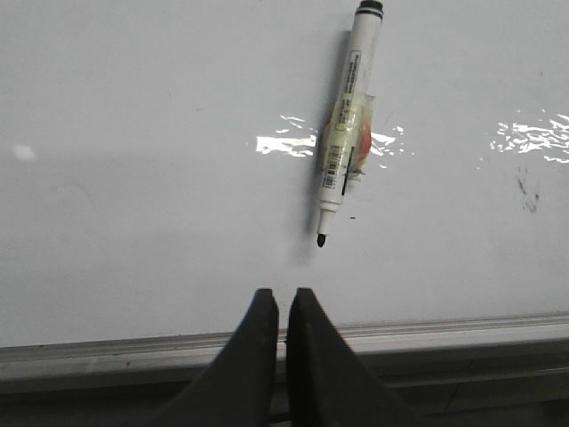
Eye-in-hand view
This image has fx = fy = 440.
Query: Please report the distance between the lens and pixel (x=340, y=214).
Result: The camera's distance to pixel (x=340, y=214) comes out to 27.2 cm.
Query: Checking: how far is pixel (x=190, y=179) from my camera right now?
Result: Pixel (x=190, y=179) is at a depth of 25.6 cm.
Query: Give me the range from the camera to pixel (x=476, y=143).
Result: The photo places pixel (x=476, y=143) at a depth of 28.0 cm.
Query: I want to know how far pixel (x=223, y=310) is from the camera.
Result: Pixel (x=223, y=310) sits 26.7 cm from the camera.
